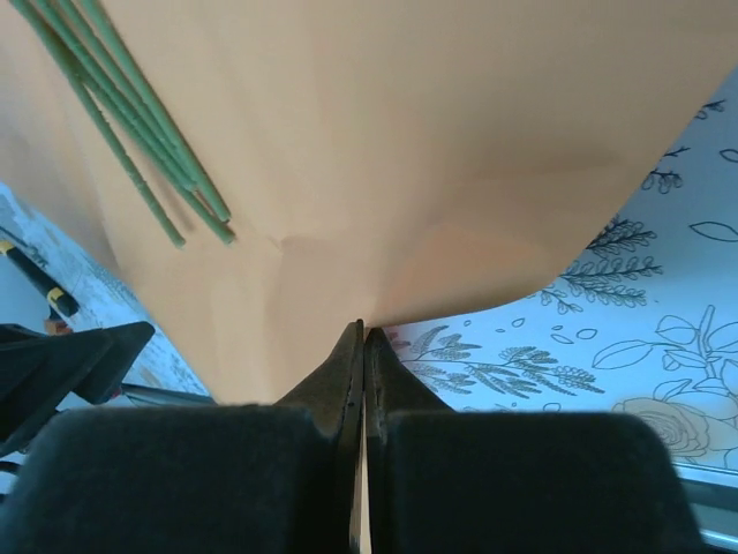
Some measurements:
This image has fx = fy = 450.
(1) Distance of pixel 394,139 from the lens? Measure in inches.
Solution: 5.1 inches
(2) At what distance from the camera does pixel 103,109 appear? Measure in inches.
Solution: 8.2 inches
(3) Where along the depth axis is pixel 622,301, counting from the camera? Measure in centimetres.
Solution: 12.3 centimetres
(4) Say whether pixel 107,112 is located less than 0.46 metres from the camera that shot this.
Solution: Yes
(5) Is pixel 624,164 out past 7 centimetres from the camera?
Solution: Yes
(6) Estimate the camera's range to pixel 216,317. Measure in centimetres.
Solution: 27.9 centimetres
